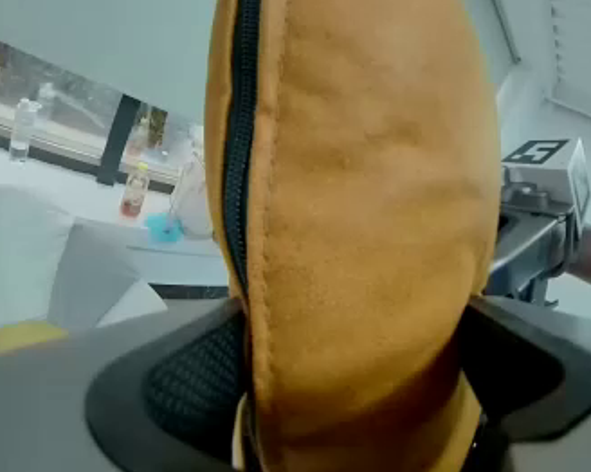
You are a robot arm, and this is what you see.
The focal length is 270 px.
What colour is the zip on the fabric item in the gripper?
The zip is black.
Which sits in front relative to the camera, pixel 137,254 or the cushion at 355,247? Use a full sentence.
The nearer to the camera, of pixel 137,254 and the cushion at 355,247, is the cushion at 355,247.
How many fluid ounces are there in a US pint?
16 US fluid ounces
closest to cam between pixel 519,83 and pixel 390,361? Use a full sentence.
Pixel 519,83 and pixel 390,361 differ in depth, and the closer of them is pixel 390,361.
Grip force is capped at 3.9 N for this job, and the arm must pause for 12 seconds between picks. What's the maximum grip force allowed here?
The grip force is capped at 3.9 N.
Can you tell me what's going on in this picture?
A gripper is holding a mustard-yellow, cushion-like item with a zip along its edge, with bottles by a window and another robotic device in the background.
